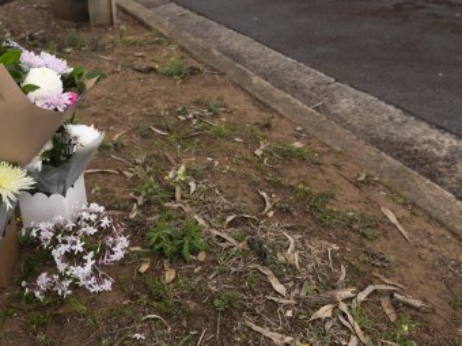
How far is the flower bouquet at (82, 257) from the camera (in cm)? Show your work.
Edge pixels: (22, 236), (128, 237)
Real size ≈ 31.3 cm
Apparent size = sqrt((128 - 22)^2 + (237 - 236)^2) = 106 px
Focal length ≈ 590 px
Depth = focal length * real size / apparent size = 590 * 31.3 / 106 = 174.2 cm
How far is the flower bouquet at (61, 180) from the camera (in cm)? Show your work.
Edge pixels: (72, 124), (47, 222)
Real size ≈ 30.2 cm
Apparent size = sqrt((72 - 47)^2 + (222 - 124)^2) = 101 px
Depth = focal length * real size / apparent size = 590 * 30.2 / 101 = 176.4 cm
